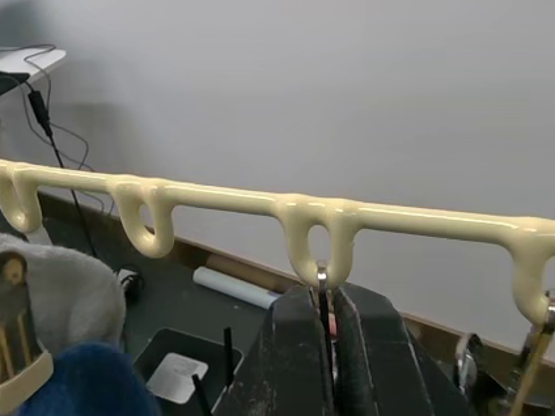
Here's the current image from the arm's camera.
Prompt: For this photo, is the metal clip at (x=322, y=284) or the surface at (x=242, y=302) closer to the camera? Tell me briefly.
Response: That's the metal clip at (x=322, y=284).

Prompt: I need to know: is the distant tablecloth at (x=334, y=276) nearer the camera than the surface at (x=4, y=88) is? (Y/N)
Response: I'd need a view that shows the distant tablecloth, and this one doesn't.

Prompt: The surface at (x=38, y=249) is how far from the camera? [cm] Tell me briefly.
Response: Depth: 17.4 centimetres.

